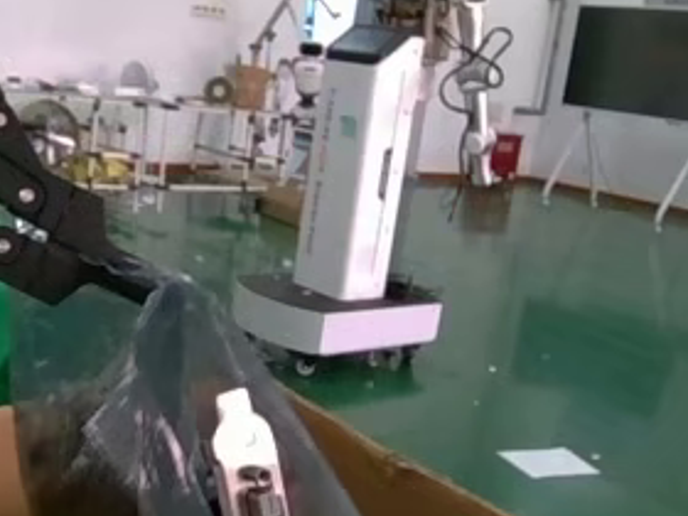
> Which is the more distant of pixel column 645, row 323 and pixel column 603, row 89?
Pixel column 603, row 89 is more distant.
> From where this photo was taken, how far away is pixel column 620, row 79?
Approximately 7.70 meters.
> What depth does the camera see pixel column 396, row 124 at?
It's 3.32 meters away.
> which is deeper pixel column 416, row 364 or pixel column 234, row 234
pixel column 234, row 234
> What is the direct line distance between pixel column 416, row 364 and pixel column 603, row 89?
Around 4.81 meters, point to point.
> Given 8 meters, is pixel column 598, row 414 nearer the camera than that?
yes
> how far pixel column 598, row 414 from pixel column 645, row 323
1.62 meters
